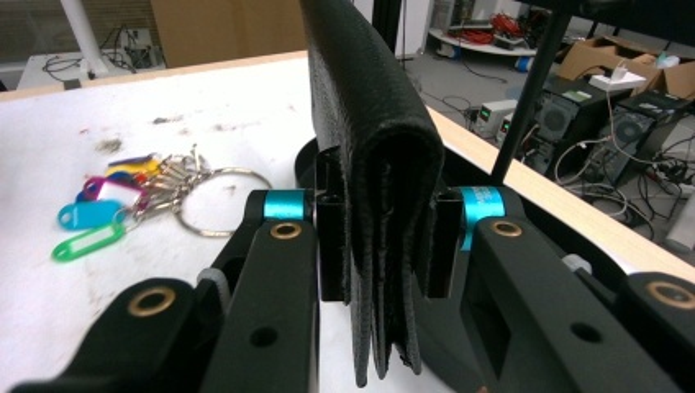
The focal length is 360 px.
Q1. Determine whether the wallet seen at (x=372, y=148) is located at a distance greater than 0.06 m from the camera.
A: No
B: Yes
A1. B

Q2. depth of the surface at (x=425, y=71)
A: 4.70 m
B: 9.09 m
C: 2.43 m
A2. C

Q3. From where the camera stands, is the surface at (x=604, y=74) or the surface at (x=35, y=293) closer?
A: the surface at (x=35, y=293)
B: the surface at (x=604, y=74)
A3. A

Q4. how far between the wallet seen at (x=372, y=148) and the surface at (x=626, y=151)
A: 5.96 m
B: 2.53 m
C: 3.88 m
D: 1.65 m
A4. D

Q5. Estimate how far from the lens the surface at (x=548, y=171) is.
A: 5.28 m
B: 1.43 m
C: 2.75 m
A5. B

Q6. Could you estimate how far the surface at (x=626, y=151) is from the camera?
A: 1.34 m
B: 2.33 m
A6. A

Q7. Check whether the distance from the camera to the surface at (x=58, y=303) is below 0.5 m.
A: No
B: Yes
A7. B

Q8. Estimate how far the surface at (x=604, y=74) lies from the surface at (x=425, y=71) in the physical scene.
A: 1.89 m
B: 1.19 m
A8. B

